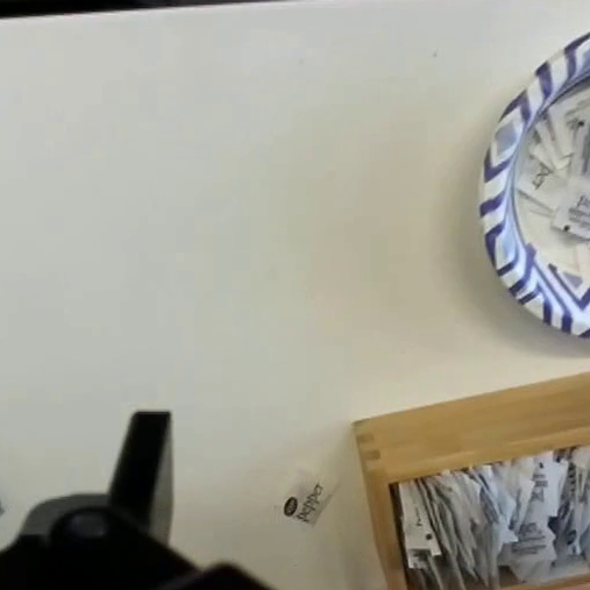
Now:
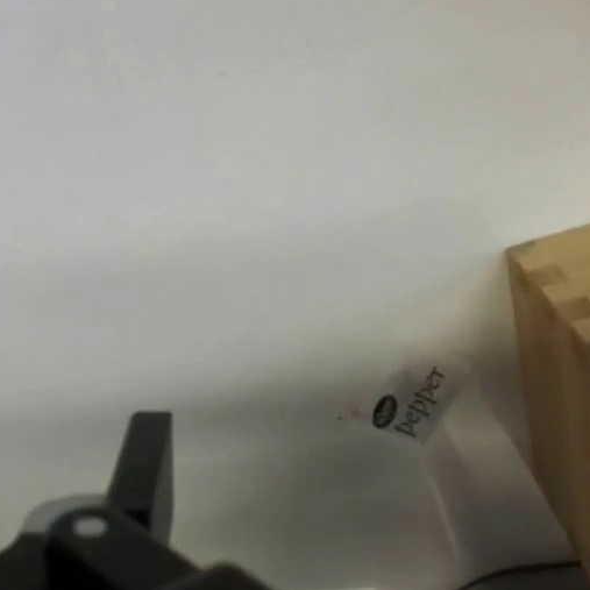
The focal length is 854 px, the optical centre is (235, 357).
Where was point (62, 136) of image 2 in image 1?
[133, 356]
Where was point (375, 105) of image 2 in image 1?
[286, 350]
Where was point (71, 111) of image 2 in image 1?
[139, 345]
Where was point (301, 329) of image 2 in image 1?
[248, 458]
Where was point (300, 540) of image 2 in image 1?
hidden
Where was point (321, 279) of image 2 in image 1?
[259, 433]
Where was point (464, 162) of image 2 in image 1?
[331, 379]
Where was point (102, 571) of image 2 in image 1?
on the gripper
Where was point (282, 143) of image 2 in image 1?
[240, 365]
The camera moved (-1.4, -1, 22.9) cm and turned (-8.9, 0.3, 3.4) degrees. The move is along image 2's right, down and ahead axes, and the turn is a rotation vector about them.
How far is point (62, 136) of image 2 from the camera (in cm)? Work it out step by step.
In image 1: (133, 356)
Lens distortion: small
Corrected for the turn = (133, 356) rotated by (8.9, -0.3, -3.4) degrees = (123, 229)
Parallax in y = 229 − 136 = 93 px
Pixels from centre = 229 − 357 = -128 px
Depth = (focal length × move down − pixels from centre × move ahead) ÷ parallax = (854 × (-1) − (-128) × 22.9) ÷ 93 = (-854 − (-2931.2)) ÷ 93 = 2077.2 ÷ 93 = 22.3 cm
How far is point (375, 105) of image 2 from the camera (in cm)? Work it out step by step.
In image 1: (286, 350)
Lens distortion: small
Corrected for the turn = (286, 350) rotated by (8.9, -0.3, -3.4) degrees = (278, 213)
Parallax in y = 213 − 105 = 108 px
Pixels from centre = 213 − 357 = -144 px
Depth = (focal length × move down − pixels from centre × move ahead) ÷ parallax = (854 × (-1) − (-144) × 22.9) ÷ 108 = (-854 − (-3297.6)) ÷ 108 = 2443.6 ÷ 108 = 22.6 cm
